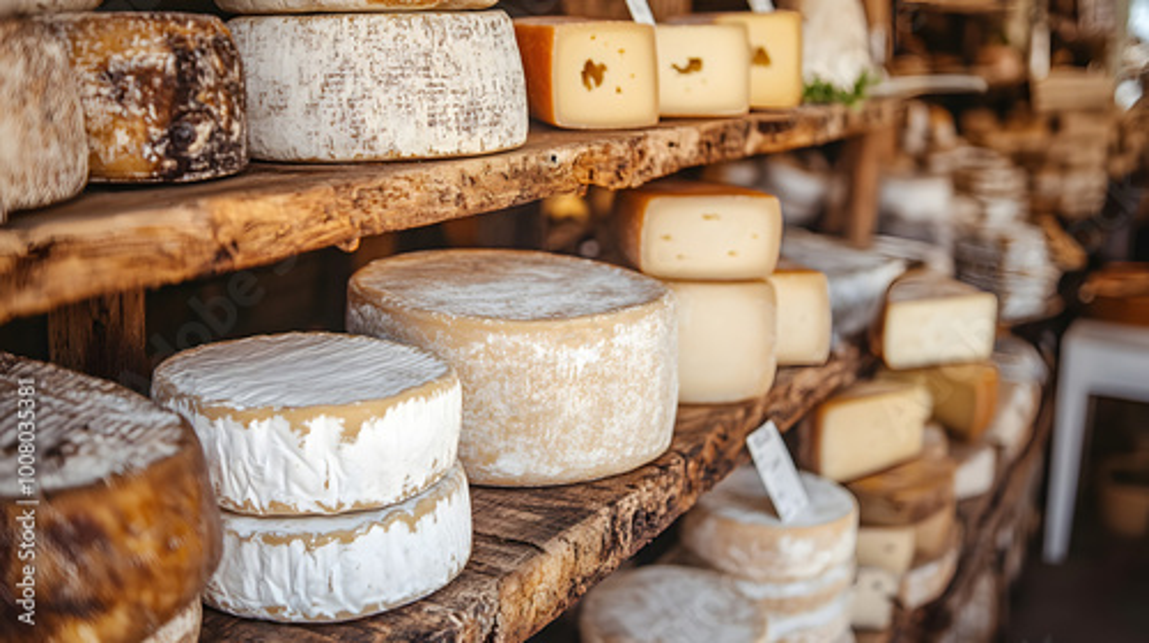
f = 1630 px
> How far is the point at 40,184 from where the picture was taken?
The depth is 0.93 meters.
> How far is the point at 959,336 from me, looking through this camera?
Approximately 2.01 meters.
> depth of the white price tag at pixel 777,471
I'd estimate 1.57 meters.
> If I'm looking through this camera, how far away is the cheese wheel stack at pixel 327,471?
1.05 meters, roughly.
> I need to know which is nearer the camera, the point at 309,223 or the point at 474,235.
The point at 309,223 is closest.
